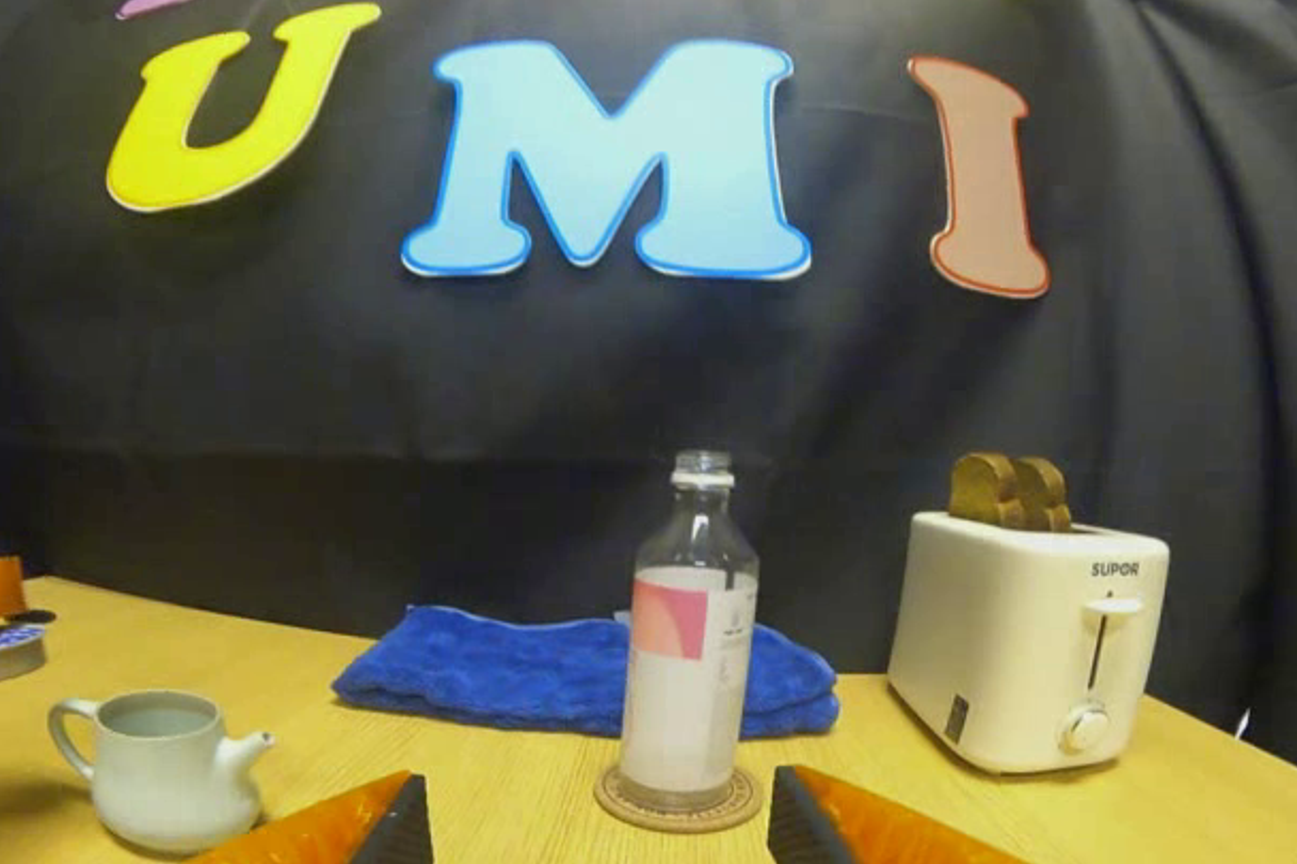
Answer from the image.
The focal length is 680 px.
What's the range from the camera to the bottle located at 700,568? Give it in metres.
roughly 0.295 m

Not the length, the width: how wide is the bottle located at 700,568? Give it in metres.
roughly 0.056 m

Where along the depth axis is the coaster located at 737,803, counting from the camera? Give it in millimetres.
roughly 319 mm

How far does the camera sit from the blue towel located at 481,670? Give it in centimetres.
roughly 45.9 cm

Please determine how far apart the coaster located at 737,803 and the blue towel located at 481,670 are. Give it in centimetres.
roughly 21.4 cm

